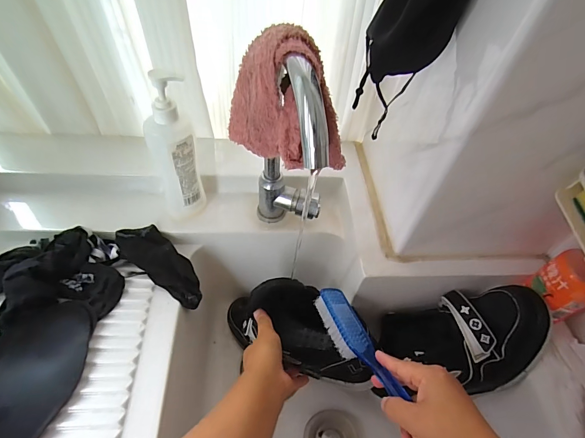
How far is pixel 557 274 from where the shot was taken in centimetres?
43.0

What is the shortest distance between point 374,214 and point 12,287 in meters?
0.503

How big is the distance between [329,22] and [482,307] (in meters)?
0.465

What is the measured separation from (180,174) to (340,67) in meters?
0.296

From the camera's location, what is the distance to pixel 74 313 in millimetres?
448

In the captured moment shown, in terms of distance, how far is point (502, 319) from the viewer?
0.444 metres

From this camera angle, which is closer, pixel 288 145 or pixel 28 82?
pixel 288 145

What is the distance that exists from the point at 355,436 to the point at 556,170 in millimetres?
472

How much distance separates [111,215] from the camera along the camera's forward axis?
74.5cm

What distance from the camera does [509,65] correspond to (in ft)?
0.918

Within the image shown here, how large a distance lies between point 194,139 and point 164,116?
0.203ft

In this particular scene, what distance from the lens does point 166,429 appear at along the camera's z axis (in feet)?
1.325

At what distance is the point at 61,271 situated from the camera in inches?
18.78

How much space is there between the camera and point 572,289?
41.8cm

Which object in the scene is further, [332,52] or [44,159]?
[44,159]

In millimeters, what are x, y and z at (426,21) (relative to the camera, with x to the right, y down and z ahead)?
(126, -185, 325)

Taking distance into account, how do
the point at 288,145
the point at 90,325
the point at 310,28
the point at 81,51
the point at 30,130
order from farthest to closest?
the point at 30,130
the point at 310,28
the point at 81,51
the point at 90,325
the point at 288,145

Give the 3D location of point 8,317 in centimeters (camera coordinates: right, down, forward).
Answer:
(-34.9, 12.1, 42.0)

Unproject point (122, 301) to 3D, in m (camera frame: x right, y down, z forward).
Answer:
(-0.240, 0.117, 0.485)

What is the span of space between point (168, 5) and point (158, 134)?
171 mm

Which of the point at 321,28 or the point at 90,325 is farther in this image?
the point at 321,28

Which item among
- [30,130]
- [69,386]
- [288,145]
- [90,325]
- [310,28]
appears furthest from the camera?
[30,130]

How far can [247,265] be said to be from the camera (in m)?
0.607
